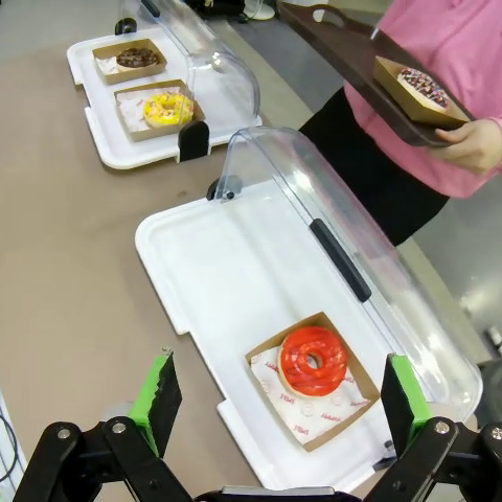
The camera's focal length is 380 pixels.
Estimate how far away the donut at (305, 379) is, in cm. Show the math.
True span ≈ 9.0 cm
Edges: (312, 326), (312, 395)
Span in pixels = 395 - 326 = 69 px
Distance = focal length × true span / span in pixels = 380 × 9.0 / 69 = 49.6 cm
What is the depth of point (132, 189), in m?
0.573
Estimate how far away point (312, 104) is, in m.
2.306
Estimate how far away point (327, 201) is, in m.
0.406
